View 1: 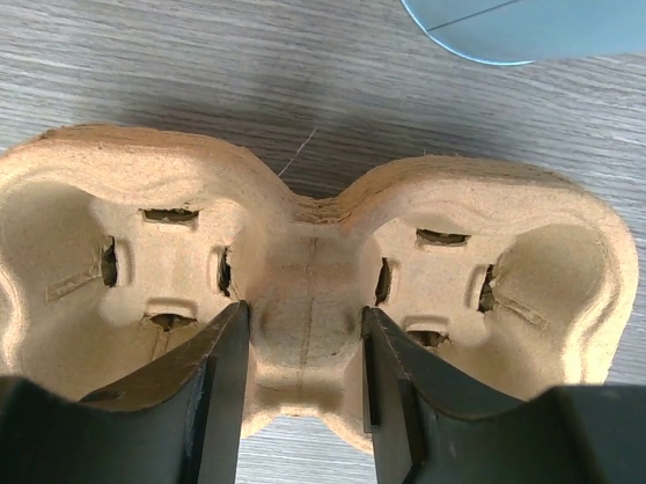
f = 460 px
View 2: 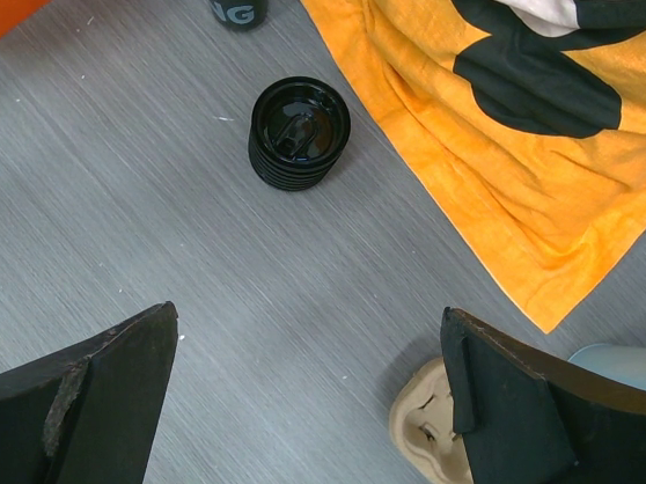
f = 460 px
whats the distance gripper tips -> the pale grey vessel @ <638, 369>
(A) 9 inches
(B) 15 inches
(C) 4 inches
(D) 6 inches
B
